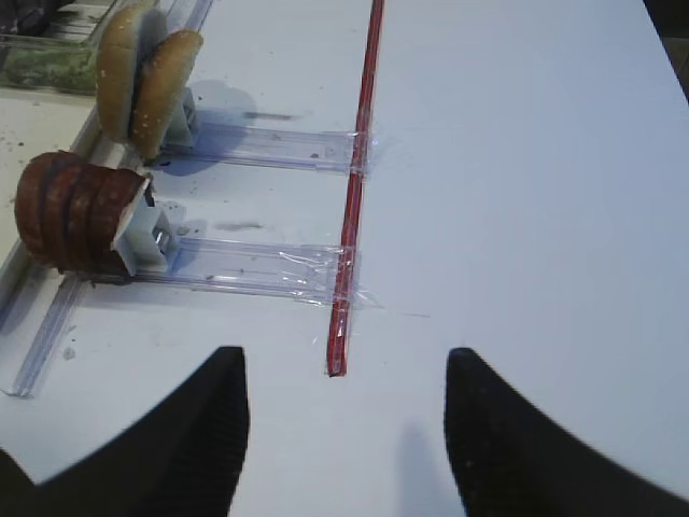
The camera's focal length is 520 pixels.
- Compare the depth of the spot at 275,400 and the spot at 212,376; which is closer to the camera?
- the spot at 212,376
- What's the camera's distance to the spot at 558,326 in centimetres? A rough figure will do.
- 32 centimeters
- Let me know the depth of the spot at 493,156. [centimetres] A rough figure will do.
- 40 centimeters
